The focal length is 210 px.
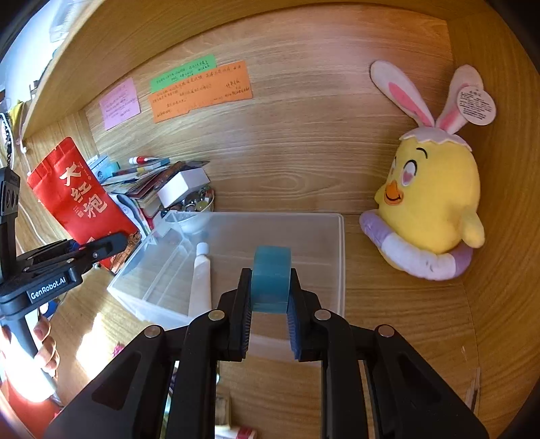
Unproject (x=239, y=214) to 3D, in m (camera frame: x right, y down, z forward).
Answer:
(-0.034, -0.013, 0.270)

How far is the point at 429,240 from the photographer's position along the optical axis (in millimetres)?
159

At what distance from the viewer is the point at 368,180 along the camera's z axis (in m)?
0.304

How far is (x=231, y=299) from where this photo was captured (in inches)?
3.47

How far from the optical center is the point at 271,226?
270mm

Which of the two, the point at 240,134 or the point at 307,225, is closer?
the point at 307,225

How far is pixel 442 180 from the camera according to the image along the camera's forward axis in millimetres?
141

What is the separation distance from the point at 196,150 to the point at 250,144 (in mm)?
109

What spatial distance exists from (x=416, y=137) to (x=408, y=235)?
0.107 metres

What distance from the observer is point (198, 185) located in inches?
13.77

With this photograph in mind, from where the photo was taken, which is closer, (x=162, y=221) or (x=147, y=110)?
(x=162, y=221)

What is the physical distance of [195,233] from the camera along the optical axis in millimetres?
329

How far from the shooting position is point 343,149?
0.287m

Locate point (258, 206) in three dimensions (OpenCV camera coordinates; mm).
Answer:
(-14, -34, 393)

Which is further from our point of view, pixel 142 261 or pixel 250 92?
pixel 142 261

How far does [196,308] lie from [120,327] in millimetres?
143

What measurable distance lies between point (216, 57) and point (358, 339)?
36.1cm

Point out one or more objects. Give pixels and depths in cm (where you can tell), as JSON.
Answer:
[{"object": "worktop", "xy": [405, 304], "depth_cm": 19.5}, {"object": "blue tape roll", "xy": [271, 277], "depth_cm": 9.9}, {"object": "clear bin", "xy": [339, 256]}, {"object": "white tube", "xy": [200, 277], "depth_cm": 26.8}]
